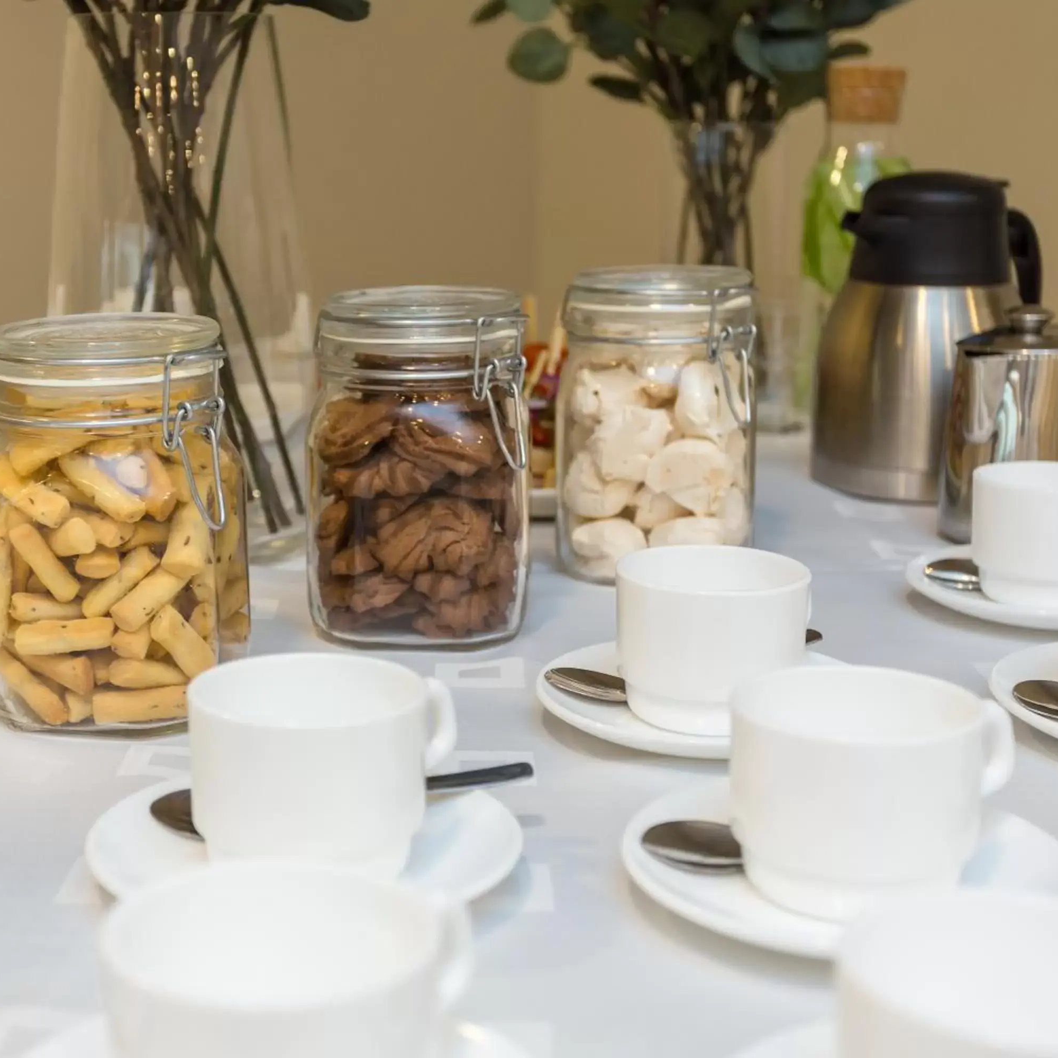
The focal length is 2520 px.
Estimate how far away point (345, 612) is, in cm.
110.8
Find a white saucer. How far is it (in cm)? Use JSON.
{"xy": [805, 935], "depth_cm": 79.2}
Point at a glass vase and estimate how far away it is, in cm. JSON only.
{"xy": [191, 221], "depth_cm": 123.9}
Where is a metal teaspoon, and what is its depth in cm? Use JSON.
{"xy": [436, 784], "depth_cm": 88.6}
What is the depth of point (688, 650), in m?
0.941
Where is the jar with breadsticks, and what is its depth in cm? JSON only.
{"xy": [106, 522], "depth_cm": 98.8}
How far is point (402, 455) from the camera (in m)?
1.080
